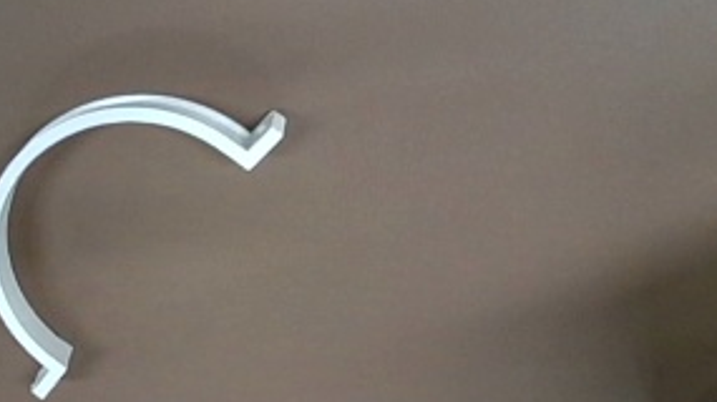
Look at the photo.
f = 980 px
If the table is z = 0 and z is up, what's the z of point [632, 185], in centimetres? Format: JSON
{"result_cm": 0.0}
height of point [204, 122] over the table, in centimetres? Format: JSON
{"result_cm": 1.7}
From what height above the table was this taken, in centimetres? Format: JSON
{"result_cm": 46.9}
